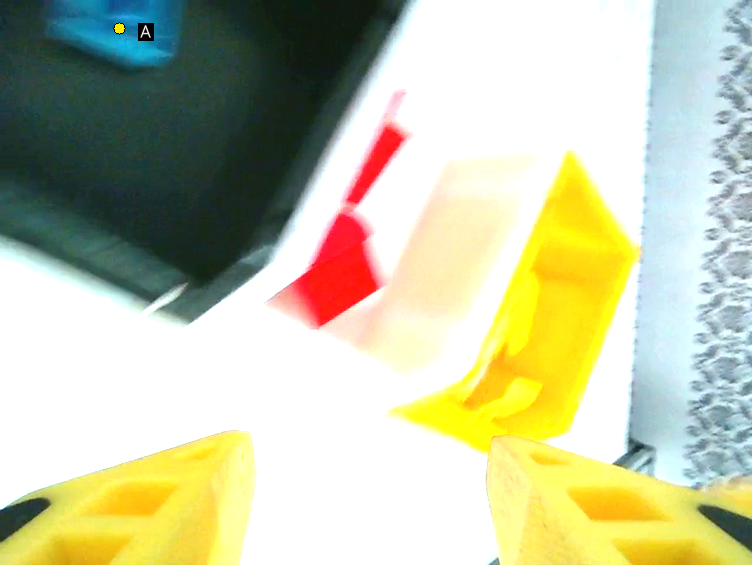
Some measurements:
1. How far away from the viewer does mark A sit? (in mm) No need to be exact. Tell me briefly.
Mark A sits 172 mm from the camera.
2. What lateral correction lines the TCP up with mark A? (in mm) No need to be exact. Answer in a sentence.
The side offset from the fingertips to mark A works out to 95 mm left.
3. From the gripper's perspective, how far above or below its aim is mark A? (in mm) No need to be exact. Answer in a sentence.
The up/down offset of mark A from the tool axis, in the end effector's frame, is 83 mm up.
